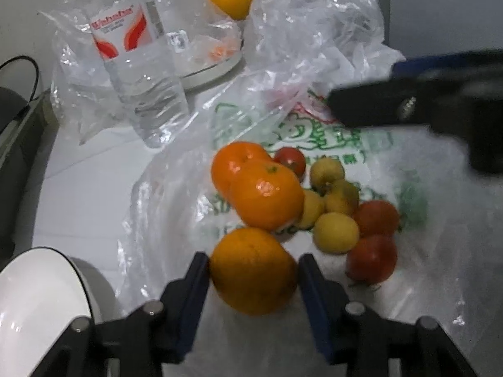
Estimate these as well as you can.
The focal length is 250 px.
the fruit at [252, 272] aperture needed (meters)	0.043
